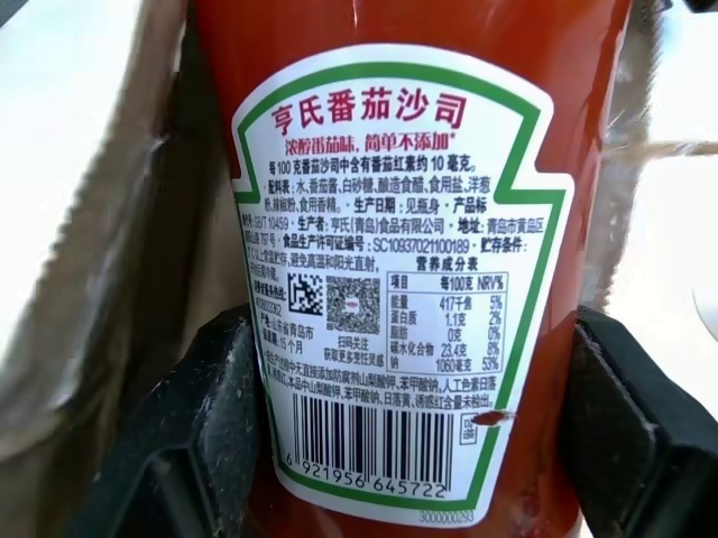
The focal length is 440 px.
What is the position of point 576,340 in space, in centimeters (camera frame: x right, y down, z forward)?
(3.7, 1.2, 7.3)

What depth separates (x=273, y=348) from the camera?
0.223 feet

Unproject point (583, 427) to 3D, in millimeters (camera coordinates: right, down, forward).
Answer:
(36, 25, 69)

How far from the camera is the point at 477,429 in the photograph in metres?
0.06

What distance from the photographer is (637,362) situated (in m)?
0.07

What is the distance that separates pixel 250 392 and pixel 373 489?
0.082ft

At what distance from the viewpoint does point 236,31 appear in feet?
0.20

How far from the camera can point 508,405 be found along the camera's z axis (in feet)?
0.21

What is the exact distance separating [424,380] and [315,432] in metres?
0.02

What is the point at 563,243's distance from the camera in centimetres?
6.2

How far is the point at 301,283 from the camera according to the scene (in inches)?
2.48

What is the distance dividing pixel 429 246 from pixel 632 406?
3.6 cm

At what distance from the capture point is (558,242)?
0.200 ft

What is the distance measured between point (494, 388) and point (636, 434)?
0.02 meters

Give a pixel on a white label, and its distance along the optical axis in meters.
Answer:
(392, 279), 0.059 meters
